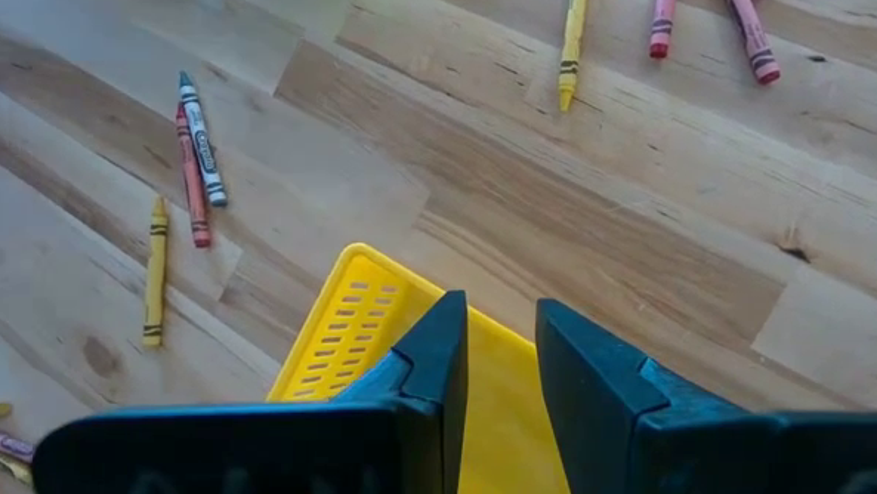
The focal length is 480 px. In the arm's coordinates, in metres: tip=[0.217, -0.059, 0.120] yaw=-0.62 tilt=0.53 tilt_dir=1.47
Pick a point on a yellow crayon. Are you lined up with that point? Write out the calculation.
Yellow crayon: pixel (160, 219)
Spot straight below the gripper: (566, 295)
Error right in the picture ≈ -0.246 m
Error up in the picture ≈ 0.045 m
Picture right, in the arm's axes = (cos(yaw), sin(yaw)) = (cos(-0.62), sin(-0.62)) = (0.814, -0.581)
Picture up, in the arm's axes = (-sin(yaw), cos(yaw)) = (0.581, 0.814)
Move = error right × picture right + error up × picture up = -0.246 × (0.814, -0.581) + 0.045 × (0.581, 0.814) = (-0.174, 0.180) m
Target = tip + move = (0.217, -0.059) + (-0.174, 0.180) = (0.043, 0.121) m
Length of the move = √((-0.174)² + 0.180²) = 0.250 m
Lined up (within 0.02 m)? 0.250 ≥ 0.02, so no
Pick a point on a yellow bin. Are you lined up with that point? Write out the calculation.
Yellow bin: pixel (374, 299)
Spot straight below the gripper: (566, 295)
Error right in the picture ≈ -0.090 m
Error up in the picture ≈ -0.001 m
Picture right, in the arm's axes = (cos(yaw), sin(yaw)) = (cos(-0.62), sin(-0.62)) = (0.814, -0.581)
Picture up, in the arm's axes = (-sin(yaw), cos(yaw)) = (0.581, 0.814)
Move = error right × picture right + error up × picture up = -0.090 × (0.814, -0.581) + (-0.001) × (0.581, 0.814) = (-0.074, 0.051) m
Target = tip + move = (0.217, -0.059) + (-0.074, 0.051) = (0.143, -0.008) m
Length of the move = √((-0.074)² + 0.051²) = 0.090 m
Lined up (within 0.02 m)? 0.090 ≥ 0.02, so no
